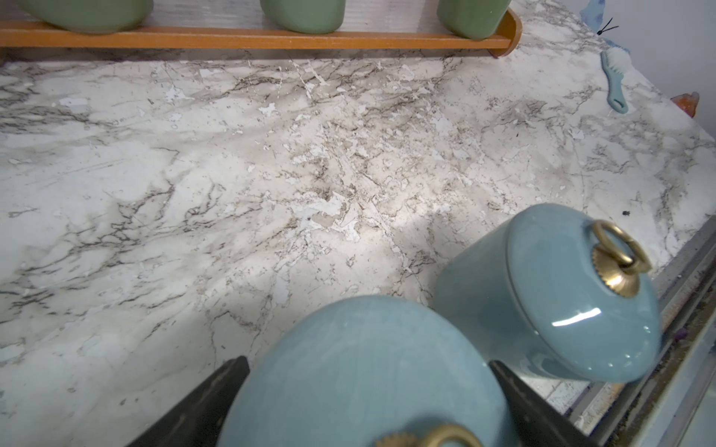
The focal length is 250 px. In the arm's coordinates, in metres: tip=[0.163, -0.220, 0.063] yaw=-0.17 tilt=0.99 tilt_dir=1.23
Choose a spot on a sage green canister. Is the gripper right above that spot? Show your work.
Sage green canister: at (545, 294)
Spot straight below the gripper: (338, 371)
Gap right in the picture ≈ 0.067 m
Gap up in the picture ≈ 0.024 m
Picture right, in the arm's axes = (cos(yaw), sin(yaw)) = (cos(-0.17), sin(-0.17)) = (0.986, -0.169)
Picture up, in the arm's axes = (-sin(yaw), cos(yaw)) = (0.169, 0.986)
Move = gap right × picture right + gap up × picture up = 0.067 × (0.986, -0.169) + 0.024 × (0.169, 0.986) = (0.070, 0.012) m
Goal = tip + move = (0.163, -0.220) + (0.070, 0.012) = (0.233, -0.208) m
Distance to move = √(0.070² + 0.012²) = 0.071 m
Lined up (within 0.02 m)? 0.071 ≥ 0.02, so no
